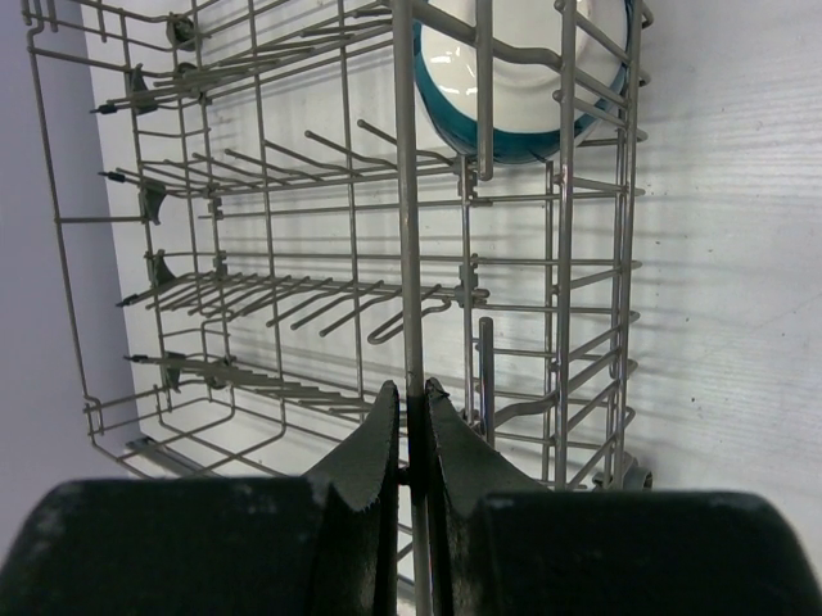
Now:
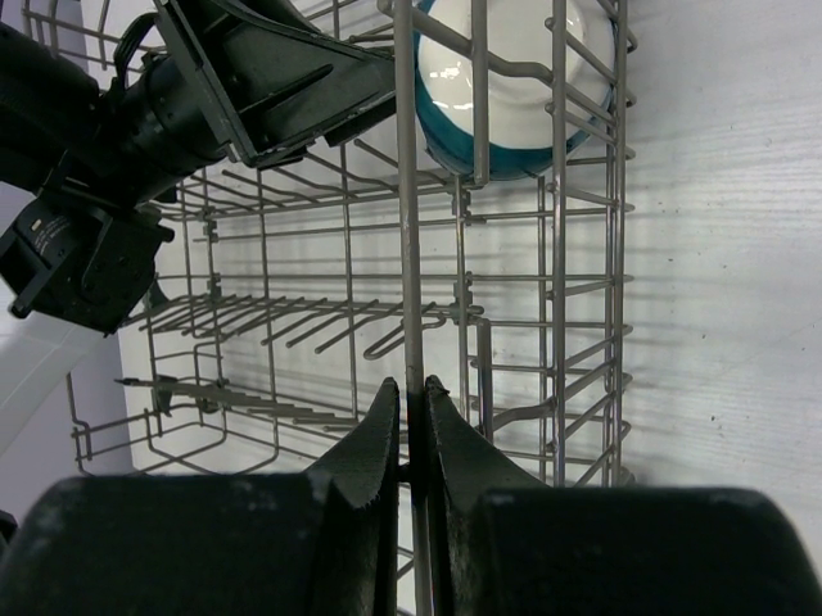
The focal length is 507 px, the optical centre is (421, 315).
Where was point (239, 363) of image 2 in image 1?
[246, 340]
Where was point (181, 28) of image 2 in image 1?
moved
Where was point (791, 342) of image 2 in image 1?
[773, 327]
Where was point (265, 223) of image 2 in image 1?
[270, 201]
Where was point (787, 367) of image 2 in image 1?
[768, 352]
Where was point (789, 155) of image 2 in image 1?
[777, 140]
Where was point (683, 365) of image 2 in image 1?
[667, 347]
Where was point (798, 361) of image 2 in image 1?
[778, 346]
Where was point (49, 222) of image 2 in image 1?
moved
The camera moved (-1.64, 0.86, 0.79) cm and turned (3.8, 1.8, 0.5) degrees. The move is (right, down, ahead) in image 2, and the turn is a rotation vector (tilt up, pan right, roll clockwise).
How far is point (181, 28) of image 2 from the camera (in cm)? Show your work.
In image 1: it moved, so can't triangulate
Depth ≈ 21.6 cm
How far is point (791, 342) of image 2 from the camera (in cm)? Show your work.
In image 1: (773, 327)
Lens distortion: small
Without the rotation = (773, 327) rotated by (-3.8, -1.8, -0.5) degrees = (751, 357)
Parallax in x = 751 - 791 = -40 px
Pixels from centre = 751 - 421 = 330 px
Depth = (focal length · move right - pixels from centre · move ahead) / parallax = (507 · (-1.64) - 330 · 0.79) / (-40) = (-831.48 - 260.7) / (-40) = -1092.18 / (-40) = 27.3 cm
